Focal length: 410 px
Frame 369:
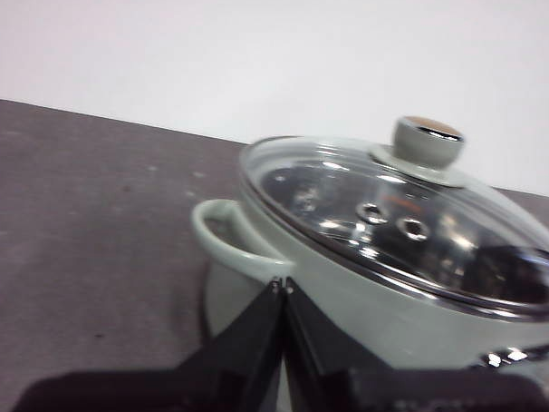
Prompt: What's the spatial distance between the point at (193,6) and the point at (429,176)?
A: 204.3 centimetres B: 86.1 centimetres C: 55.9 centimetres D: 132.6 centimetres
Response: C

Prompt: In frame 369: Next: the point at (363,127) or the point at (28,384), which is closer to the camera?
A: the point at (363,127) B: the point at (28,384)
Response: B

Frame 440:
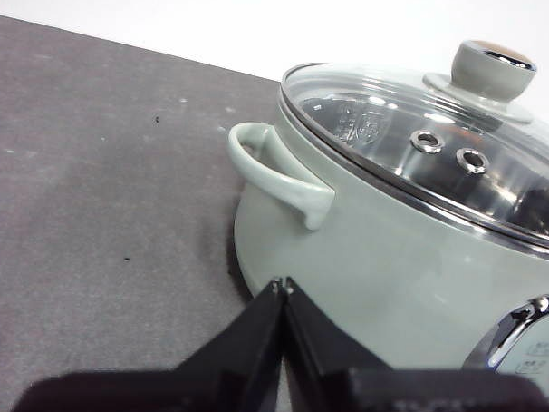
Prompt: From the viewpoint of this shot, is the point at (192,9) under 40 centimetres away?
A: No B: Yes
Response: A

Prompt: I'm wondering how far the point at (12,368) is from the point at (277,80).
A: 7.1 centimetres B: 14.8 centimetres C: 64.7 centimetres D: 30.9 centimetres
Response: C

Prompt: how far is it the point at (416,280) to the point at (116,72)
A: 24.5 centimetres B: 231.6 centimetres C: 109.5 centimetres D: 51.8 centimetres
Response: D

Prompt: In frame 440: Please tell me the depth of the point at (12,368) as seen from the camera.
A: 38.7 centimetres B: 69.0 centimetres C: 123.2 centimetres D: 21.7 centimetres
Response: D

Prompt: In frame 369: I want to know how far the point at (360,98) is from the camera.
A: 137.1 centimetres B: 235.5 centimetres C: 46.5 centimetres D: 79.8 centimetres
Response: D

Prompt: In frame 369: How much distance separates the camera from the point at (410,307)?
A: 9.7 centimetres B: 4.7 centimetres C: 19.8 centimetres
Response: C

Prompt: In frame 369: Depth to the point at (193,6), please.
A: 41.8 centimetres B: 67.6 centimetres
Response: B

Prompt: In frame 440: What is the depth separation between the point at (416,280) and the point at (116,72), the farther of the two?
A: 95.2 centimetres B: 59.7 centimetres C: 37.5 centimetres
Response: C

